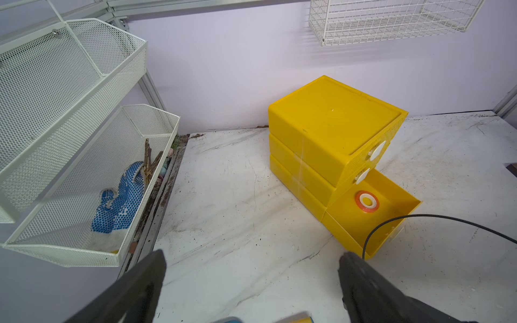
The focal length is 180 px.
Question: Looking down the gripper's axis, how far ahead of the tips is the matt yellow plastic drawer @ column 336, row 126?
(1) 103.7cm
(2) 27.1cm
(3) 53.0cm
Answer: 2

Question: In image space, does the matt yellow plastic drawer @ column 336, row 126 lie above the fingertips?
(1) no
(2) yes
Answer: 2

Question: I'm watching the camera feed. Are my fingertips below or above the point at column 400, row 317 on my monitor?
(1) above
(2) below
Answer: 1

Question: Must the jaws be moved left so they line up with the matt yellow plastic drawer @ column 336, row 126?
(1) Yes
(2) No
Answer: 2

